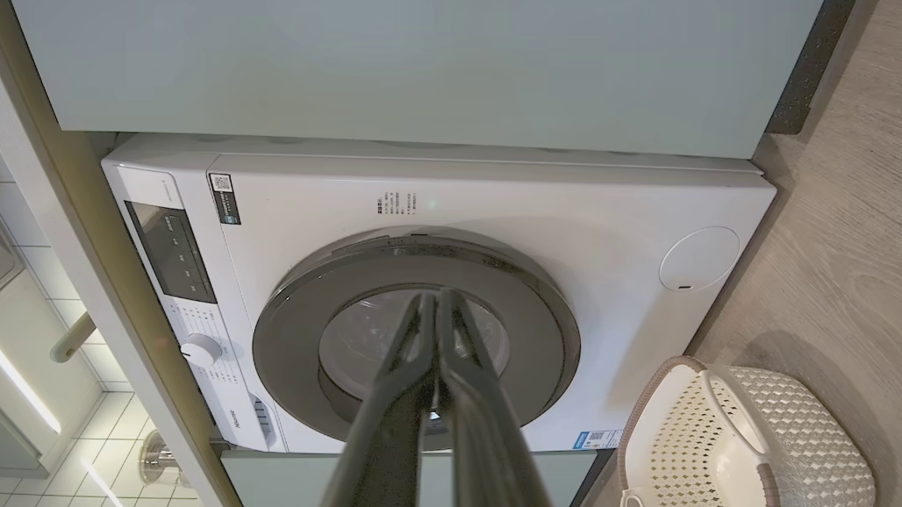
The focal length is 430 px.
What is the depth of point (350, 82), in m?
0.43
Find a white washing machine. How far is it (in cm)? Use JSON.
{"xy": [297, 232], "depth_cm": 51.9}
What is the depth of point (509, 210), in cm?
52.0
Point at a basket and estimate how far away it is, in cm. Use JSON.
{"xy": [718, 487], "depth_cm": 62.9}
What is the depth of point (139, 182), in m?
0.49
